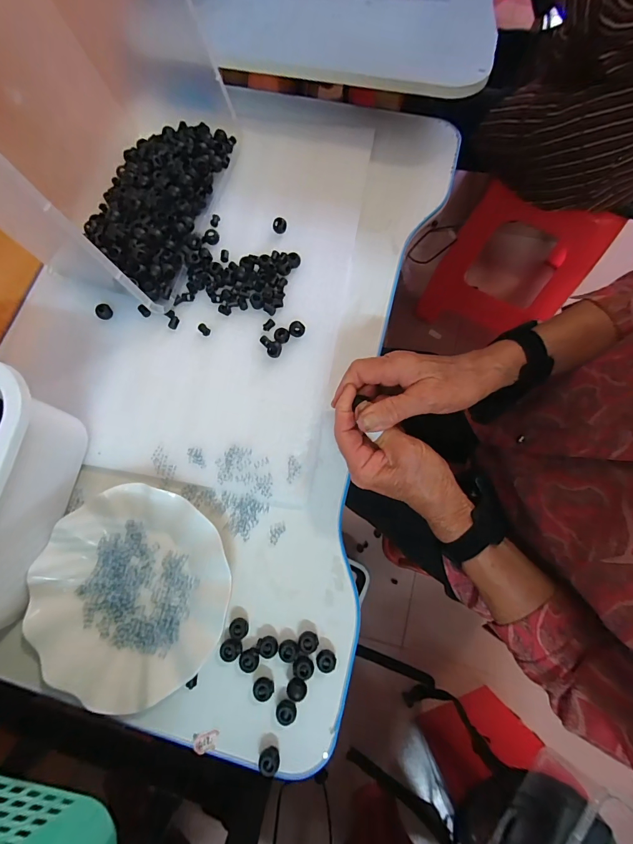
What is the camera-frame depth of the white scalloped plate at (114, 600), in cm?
33.9
